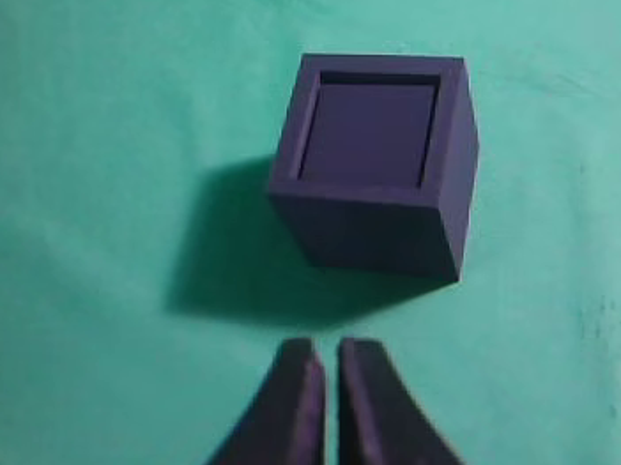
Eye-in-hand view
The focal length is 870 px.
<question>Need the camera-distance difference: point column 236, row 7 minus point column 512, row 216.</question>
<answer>4.7 inches</answer>
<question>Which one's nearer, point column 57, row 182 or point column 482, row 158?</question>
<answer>point column 482, row 158</answer>
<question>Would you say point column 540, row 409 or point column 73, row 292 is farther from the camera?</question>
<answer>point column 73, row 292</answer>
